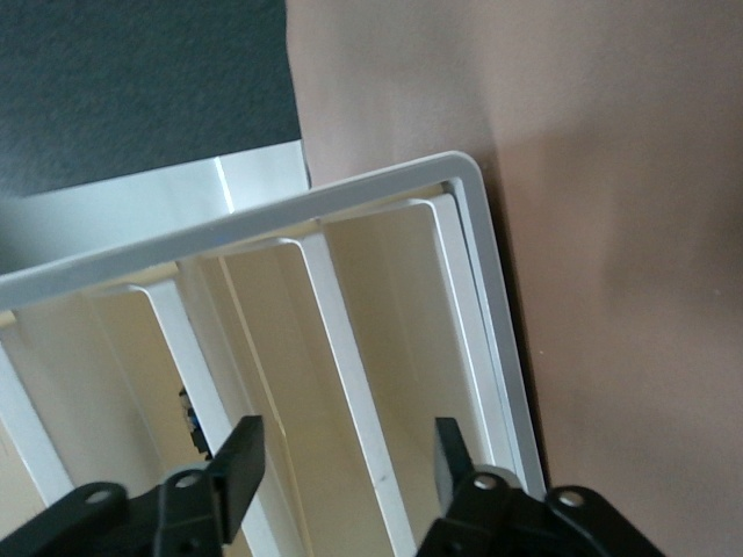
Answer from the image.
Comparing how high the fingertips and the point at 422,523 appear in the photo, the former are higher.
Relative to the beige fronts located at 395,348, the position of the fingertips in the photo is lower.
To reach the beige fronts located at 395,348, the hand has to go right.
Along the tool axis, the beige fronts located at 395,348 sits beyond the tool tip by 3.6 inches.
